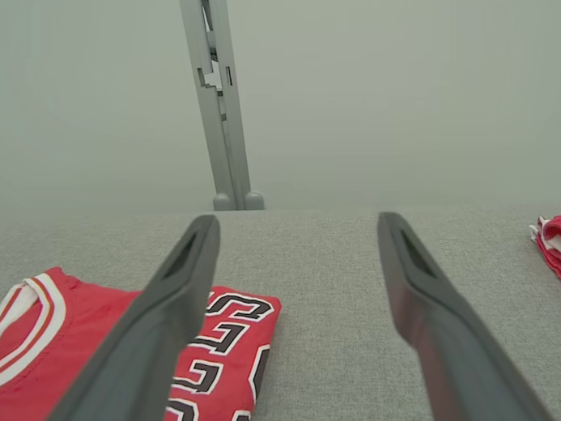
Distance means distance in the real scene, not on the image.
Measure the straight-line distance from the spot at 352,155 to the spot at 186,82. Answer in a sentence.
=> The distance of the spot at 352,155 from the spot at 186,82 is about 35.5 cm.
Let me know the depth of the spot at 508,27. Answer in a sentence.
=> The range from the camera to the spot at 508,27 is 65.9 cm.
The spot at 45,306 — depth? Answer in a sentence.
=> Seen from the camera, the spot at 45,306 lies at a depth of 30.0 cm.
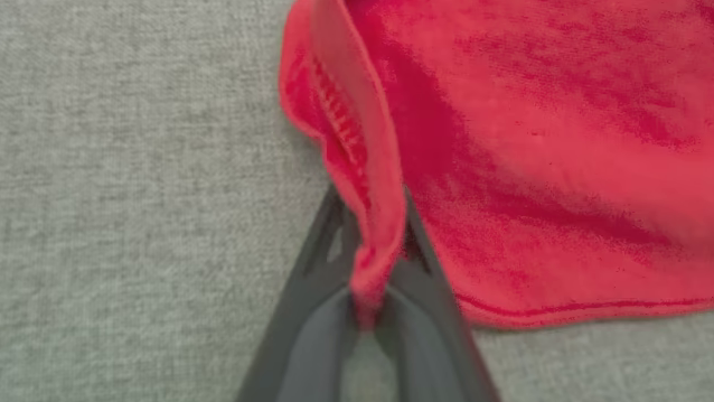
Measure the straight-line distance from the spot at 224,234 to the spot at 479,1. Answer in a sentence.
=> The distance of the spot at 224,234 from the spot at 479,1 is about 6.7 cm.
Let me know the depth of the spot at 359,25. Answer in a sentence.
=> The range from the camera to the spot at 359,25 is 10.6 cm.
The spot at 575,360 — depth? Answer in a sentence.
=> Seen from the camera, the spot at 575,360 lies at a depth of 9.9 cm.
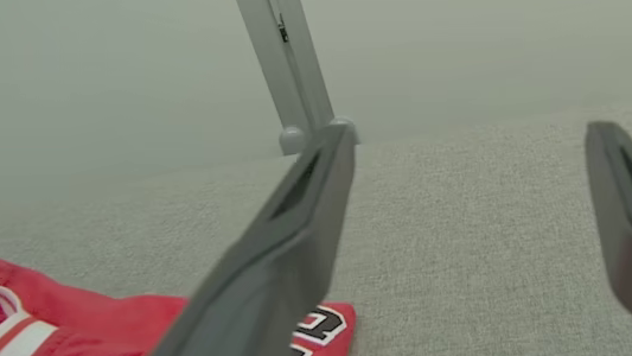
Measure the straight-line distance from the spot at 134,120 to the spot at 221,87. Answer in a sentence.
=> The distance of the spot at 134,120 from the spot at 221,87 is about 14.0 cm.
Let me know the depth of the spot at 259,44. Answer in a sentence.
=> The range from the camera to the spot at 259,44 is 80.1 cm.
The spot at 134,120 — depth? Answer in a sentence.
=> Seen from the camera, the spot at 134,120 lies at a depth of 89.8 cm.
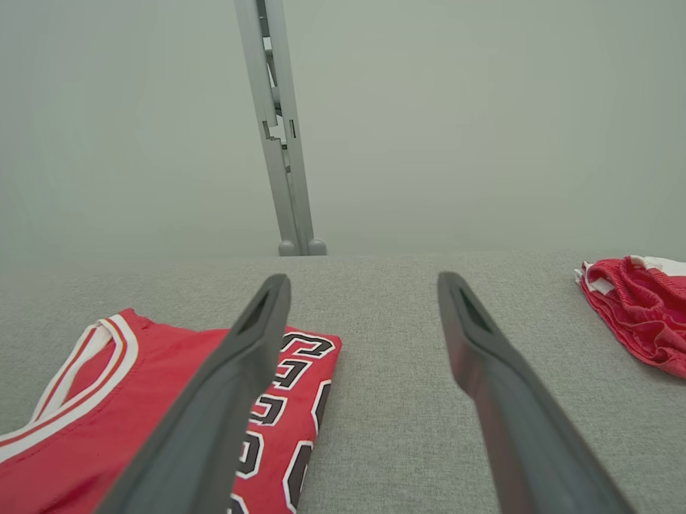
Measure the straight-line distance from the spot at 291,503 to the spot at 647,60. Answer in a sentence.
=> The distance of the spot at 291,503 from the spot at 647,60 is about 85.3 cm.
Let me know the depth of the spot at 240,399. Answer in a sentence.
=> The range from the camera to the spot at 240,399 is 7.6 cm.
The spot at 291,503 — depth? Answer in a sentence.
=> Seen from the camera, the spot at 291,503 lies at a depth of 19.9 cm.
